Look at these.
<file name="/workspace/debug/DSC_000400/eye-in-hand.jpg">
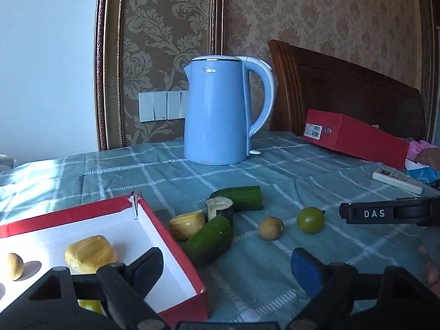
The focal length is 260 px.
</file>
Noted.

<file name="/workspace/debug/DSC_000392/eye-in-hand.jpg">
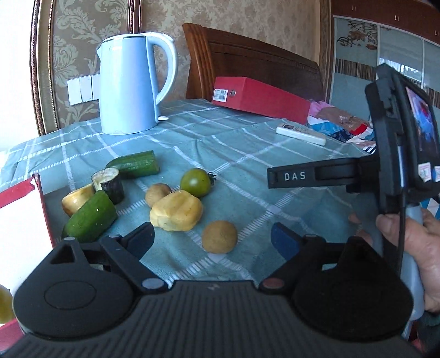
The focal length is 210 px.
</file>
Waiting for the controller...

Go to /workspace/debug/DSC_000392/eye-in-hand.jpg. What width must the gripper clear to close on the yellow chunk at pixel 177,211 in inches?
2.0 in

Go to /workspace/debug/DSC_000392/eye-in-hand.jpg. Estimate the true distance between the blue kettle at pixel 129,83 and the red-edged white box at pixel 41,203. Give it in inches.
roughly 13.1 in

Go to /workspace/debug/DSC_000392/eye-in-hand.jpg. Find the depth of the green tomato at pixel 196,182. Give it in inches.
The camera is 9.0 in from the green tomato at pixel 196,182.

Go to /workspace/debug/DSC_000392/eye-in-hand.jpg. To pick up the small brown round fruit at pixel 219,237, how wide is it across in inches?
It's about 1.2 in across.

